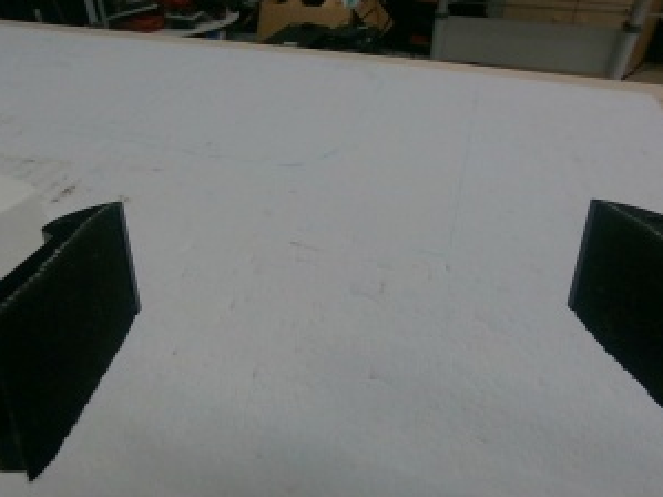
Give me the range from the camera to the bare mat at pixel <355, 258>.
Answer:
20.3 cm
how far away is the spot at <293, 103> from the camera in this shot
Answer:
34.1 cm
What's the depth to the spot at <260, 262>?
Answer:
20.0 cm
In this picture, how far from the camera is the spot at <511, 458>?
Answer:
13.5 cm
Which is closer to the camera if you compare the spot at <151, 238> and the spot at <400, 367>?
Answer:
the spot at <400, 367>
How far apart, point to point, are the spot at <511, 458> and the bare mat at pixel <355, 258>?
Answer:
9.6 cm
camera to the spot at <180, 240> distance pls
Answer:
21.1 cm
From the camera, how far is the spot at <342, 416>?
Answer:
14.4 cm
